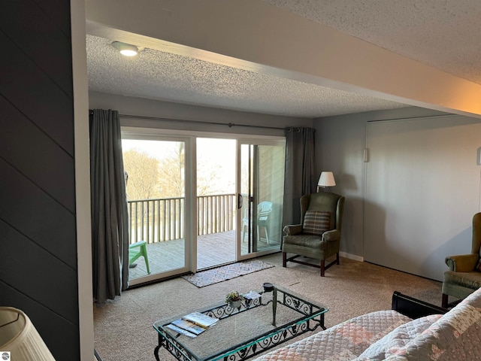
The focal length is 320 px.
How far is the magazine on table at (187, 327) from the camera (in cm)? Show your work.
Edges: (173, 320), (202, 332)
Actual size: about 22.8 cm
Size in pixels = sqrt((202 - 173)^2 + (332 - 320)^2) = 31 px
Distance = focal length * actual size / size in pixels = 320 * 22.8 / 31 = 235.4 cm
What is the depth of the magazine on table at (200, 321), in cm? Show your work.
Edges: (182, 317), (218, 320)
Actual size: about 28.2 cm
Size in pixels = sqrt((218 - 182)^2 + (320 - 317)^2) = 36 px
Distance = focal length * actual size / size in pixels = 320 * 28.2 / 36 = 250.7 cm
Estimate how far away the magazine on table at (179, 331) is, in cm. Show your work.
Edges: (167, 325), (195, 337)
Actual size: about 22.0 cm
Size in pixels = sqrt((195 - 167)^2 + (337 - 325)^2) = 30 px
Distance = focal length * actual size / size in pixels = 320 * 22.0 / 30 = 234.7 cm
